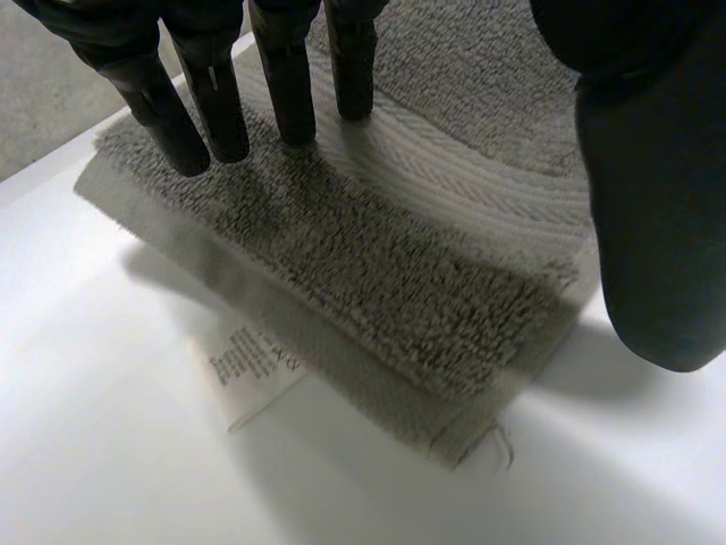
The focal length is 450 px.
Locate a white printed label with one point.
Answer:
(252, 368)

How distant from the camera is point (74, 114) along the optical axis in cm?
56.7

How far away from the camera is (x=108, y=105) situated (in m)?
0.59

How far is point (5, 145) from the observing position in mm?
536
